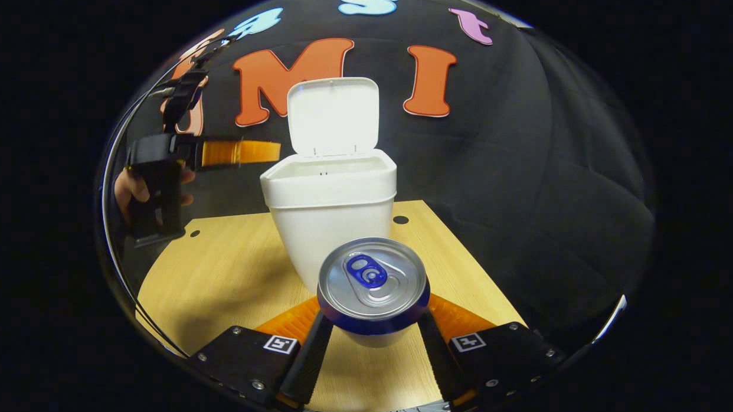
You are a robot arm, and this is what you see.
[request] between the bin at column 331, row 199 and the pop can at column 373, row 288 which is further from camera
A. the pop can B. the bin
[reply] B
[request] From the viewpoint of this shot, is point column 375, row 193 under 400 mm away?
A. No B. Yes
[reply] B
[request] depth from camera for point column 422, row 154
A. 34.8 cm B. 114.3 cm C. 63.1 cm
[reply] C
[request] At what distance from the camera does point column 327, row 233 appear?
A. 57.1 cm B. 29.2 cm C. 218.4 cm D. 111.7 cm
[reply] B
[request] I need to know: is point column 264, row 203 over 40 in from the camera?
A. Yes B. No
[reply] B
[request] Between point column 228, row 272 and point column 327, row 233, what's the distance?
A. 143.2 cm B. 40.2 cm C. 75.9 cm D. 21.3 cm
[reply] B
